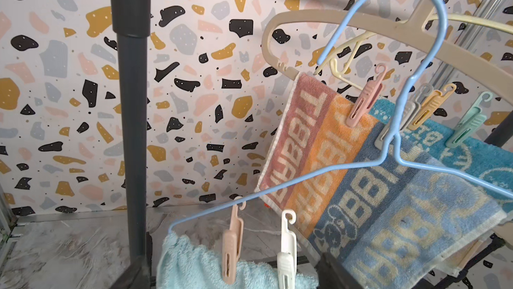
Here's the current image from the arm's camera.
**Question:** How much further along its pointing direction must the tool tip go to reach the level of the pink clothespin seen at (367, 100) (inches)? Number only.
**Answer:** 7.7

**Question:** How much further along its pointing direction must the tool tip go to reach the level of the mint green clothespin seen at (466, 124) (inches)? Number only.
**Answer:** 8.2

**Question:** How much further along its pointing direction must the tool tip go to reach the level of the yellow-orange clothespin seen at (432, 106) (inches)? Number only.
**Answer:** 8.8

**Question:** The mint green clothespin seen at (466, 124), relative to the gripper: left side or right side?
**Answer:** right

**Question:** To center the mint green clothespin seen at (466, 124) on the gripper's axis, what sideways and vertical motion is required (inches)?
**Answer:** right 11.7 / down 1.4

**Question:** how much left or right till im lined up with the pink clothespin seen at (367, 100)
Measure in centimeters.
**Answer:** right 15.6

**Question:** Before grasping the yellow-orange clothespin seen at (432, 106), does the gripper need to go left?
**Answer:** no

